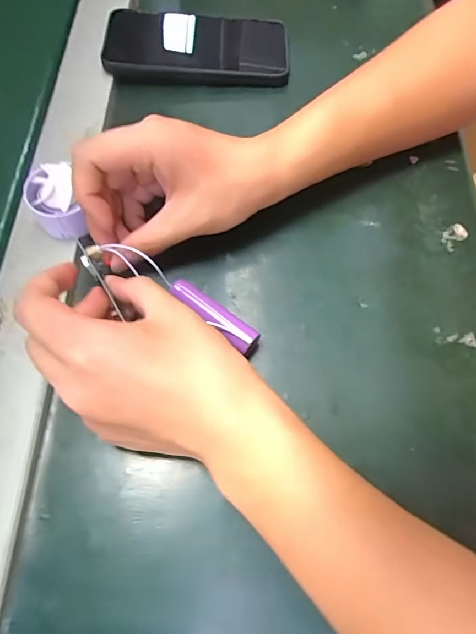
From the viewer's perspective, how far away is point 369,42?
0.400 m

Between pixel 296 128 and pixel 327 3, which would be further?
pixel 327 3

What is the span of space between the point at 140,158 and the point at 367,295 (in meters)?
0.173

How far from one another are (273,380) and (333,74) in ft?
1.030

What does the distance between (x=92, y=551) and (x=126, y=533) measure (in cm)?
1.9

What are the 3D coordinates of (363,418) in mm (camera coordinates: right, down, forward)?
(77, 63, 261)

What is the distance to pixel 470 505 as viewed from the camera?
0.241 meters

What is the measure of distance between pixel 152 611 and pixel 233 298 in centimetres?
18.4

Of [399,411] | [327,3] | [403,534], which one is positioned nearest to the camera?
[403,534]

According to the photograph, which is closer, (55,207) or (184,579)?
(184,579)

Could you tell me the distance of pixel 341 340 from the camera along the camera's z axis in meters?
0.281

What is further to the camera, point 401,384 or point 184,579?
point 401,384

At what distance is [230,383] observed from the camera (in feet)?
0.685

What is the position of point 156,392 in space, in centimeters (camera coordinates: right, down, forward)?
(-3.8, 3.6, 19.9)

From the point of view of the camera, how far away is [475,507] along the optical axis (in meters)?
0.241

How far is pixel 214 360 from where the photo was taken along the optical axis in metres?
0.211

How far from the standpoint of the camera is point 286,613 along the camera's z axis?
0.213 meters

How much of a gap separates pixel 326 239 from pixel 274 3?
280 millimetres

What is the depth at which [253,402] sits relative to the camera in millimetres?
207

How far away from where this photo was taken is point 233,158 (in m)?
0.266

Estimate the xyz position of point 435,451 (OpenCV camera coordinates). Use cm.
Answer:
(11.8, 8.0, 25.4)

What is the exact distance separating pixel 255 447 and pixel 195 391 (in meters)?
0.039

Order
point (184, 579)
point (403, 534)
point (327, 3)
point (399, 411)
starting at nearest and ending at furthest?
point (403, 534) → point (184, 579) → point (399, 411) → point (327, 3)
